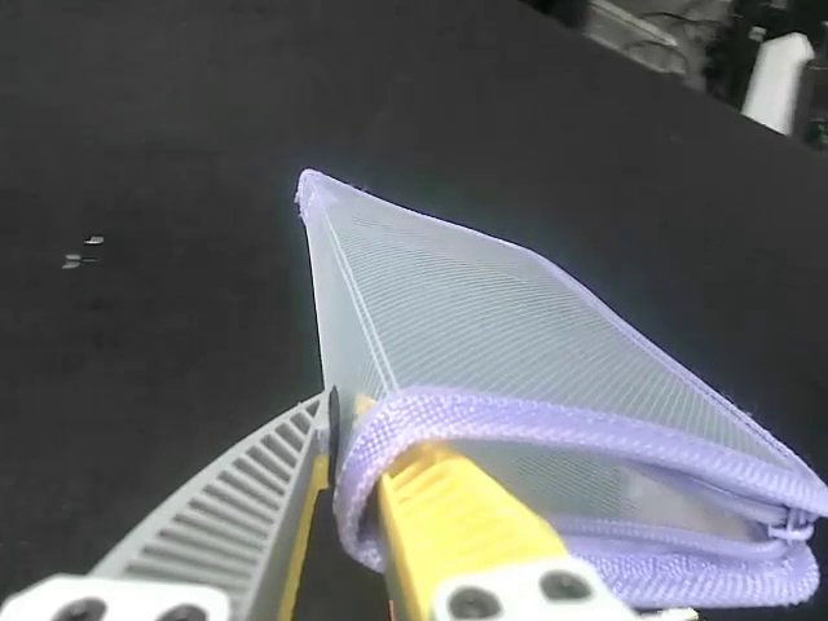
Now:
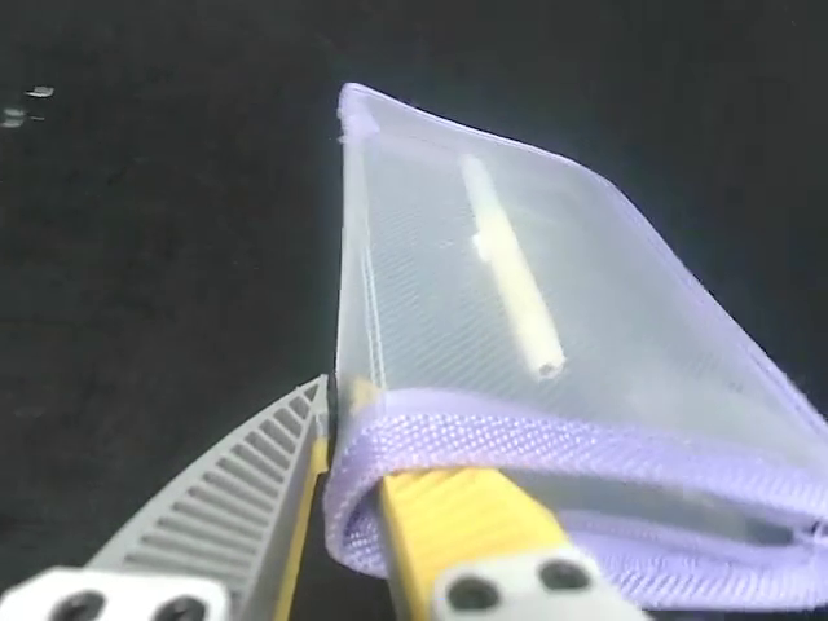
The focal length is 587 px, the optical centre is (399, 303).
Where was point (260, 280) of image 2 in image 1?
[272, 379]
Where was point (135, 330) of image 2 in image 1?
[167, 428]
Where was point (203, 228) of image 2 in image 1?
[225, 338]
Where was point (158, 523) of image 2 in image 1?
on the gripper
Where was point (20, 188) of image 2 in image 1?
[74, 315]
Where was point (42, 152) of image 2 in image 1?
[93, 285]
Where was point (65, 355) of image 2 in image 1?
[107, 453]
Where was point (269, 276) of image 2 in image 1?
[280, 375]
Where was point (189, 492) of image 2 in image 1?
on the gripper
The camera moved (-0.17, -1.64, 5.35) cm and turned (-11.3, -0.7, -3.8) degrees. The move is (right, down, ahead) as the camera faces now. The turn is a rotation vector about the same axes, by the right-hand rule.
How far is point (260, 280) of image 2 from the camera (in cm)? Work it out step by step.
In image 1: (272, 379)
Lens distortion: small
With the camera's turn undone = (272, 379) rotated by (11.3, 0.7, 3.8) degrees = (279, 254)
Parallax in y = 254 − 280 = -26 px
Pixels from centre = 254 − 303 = -49 px
Depth = (focal length × move down − pixels from centre × move ahead) ÷ parallax = (587 × (-1.64) − (-49) × 5.35) ÷ (-26) = (-962.68 − (-262.15)) ÷ (-26) = -700.53 ÷ (-26) = 26.9 cm
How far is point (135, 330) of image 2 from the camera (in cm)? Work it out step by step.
In image 1: (167, 428)
Lens distortion: small
With the camera's turn undone = (167, 428) rotated by (11.3, 0.7, 3.8) degrees = (176, 295)
Parallax in x = 176 − 135 = 41 px
Pixels from centre = 176 − 399 = -223 px
Depth = (focal length × move right − pixels from centre × move ahead) ÷ parallax = (587 × (-0.17) − (-223) × 5.35) ÷ 41 = (-99.79 − (-1193.05)) ÷ 41 = 1093.26 ÷ 41 = 26.7 cm
